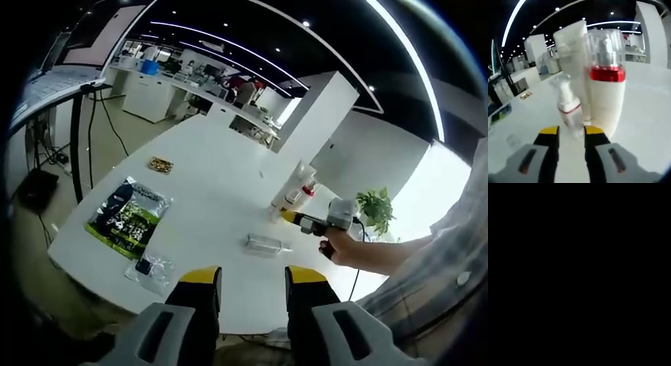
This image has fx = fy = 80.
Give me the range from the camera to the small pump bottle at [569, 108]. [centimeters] 8.9 cm
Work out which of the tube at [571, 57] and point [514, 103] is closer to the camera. the tube at [571, 57]
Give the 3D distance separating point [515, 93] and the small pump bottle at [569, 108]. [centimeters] 73.5 cm
